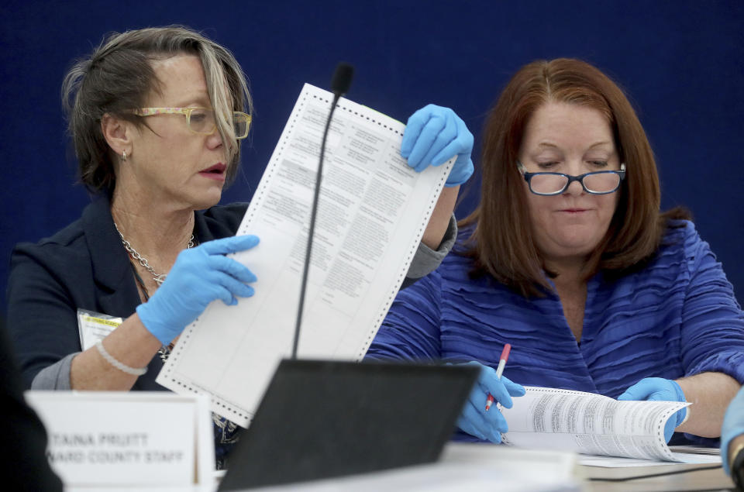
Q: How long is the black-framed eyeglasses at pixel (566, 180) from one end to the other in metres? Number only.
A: 0.16
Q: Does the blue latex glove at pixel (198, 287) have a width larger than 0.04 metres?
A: yep
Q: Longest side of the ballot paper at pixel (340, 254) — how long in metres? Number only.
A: 0.41
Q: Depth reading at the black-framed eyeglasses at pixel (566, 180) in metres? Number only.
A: 1.87
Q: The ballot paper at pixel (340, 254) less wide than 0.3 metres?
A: yep
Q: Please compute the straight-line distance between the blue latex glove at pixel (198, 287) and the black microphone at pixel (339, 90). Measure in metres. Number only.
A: 0.30
